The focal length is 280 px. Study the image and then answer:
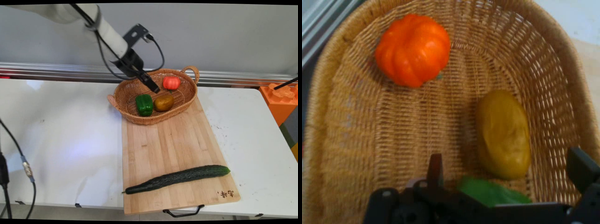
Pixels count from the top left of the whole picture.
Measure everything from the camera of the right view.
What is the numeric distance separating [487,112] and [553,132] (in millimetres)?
81

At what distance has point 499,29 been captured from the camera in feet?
1.127

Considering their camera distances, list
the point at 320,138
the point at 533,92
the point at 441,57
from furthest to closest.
the point at 533,92 > the point at 441,57 > the point at 320,138

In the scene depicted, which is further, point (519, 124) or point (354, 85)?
point (354, 85)

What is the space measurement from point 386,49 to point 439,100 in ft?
0.283

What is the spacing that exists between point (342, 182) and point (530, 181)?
0.194 metres

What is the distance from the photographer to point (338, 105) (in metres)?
0.291

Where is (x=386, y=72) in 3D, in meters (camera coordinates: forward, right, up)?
(0.296, -0.068, 0.041)

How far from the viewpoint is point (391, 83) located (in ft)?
1.105

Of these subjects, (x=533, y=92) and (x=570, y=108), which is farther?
(x=533, y=92)

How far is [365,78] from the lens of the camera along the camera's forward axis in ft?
1.061

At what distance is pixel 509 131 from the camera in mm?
269

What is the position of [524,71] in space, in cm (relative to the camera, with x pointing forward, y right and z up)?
(34.2, 8.9, 4.9)

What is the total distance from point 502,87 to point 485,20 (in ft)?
0.277

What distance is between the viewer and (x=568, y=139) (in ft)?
0.945

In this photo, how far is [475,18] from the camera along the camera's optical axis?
34.5cm

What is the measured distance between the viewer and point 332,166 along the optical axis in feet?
0.888
